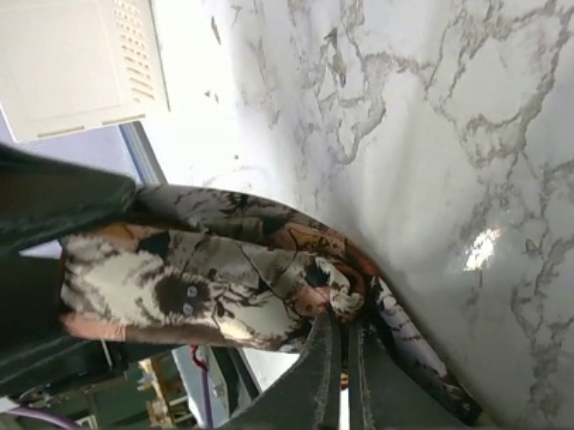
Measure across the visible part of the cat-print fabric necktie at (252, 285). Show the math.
Actual size ≈ 8.4 cm
Edges: (63, 243), (410, 320)
Apparent size = √((410 − 63)² + (320 − 243)²) = 355 px
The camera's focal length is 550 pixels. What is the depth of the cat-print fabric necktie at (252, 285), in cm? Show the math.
Depth = focal length × actual size / apparent size = 550 × 8.4 / 355 = 13.0 cm
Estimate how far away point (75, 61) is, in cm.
30.2
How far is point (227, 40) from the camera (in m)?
0.199
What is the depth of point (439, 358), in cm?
12.5
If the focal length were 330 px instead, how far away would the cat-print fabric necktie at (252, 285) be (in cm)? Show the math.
Depth = focal length × actual size / apparent size = 330 × 8.4 / 355 = 7.8 cm
